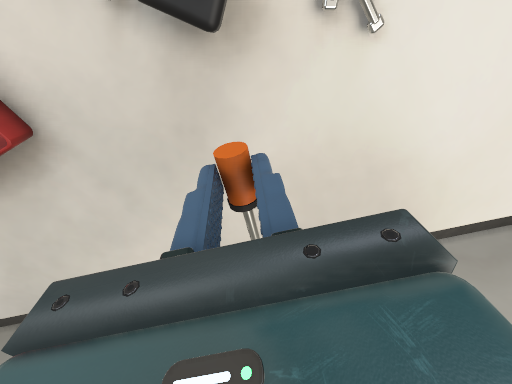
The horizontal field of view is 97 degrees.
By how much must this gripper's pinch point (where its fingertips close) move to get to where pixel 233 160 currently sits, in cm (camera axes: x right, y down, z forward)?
(0.0, -0.5, -2.0)

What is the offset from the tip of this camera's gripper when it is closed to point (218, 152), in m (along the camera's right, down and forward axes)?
(-0.010, -0.011, -0.012)

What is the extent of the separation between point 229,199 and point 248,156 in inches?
1.34

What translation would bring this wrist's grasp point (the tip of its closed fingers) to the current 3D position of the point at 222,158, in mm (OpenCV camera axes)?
(-7, -6, -20)

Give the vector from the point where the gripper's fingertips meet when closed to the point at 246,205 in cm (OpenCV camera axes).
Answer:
(0.7, 2.3, 0.0)

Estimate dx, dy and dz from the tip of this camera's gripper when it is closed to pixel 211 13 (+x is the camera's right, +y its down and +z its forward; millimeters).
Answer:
(-19, -113, 8)

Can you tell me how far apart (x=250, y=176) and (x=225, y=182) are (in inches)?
0.65

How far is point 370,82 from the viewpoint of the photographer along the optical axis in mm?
249

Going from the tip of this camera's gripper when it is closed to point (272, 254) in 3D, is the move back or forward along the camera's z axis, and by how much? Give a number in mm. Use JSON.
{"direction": "back", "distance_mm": 90}

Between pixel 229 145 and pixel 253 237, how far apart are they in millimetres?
78

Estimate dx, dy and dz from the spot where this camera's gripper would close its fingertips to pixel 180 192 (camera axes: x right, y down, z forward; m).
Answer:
(-0.091, 0.014, 0.159)

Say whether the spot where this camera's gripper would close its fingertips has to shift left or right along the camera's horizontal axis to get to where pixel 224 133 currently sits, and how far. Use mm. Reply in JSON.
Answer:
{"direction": "left", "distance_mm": 25}

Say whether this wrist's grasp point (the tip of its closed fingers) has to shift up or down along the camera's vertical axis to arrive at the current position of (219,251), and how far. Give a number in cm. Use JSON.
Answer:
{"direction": "down", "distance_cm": 3.1}

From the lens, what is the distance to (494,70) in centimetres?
25.3

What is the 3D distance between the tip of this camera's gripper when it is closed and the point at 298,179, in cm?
17.8

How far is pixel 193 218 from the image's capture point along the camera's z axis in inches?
4.01

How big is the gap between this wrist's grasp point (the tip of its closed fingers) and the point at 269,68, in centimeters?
14.3

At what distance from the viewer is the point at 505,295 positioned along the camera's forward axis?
121.1 centimetres

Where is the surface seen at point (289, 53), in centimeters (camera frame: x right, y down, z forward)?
(3.4, -14.0, 22.7)

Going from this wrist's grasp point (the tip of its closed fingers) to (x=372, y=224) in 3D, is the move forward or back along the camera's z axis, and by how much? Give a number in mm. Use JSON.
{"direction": "back", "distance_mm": 89}
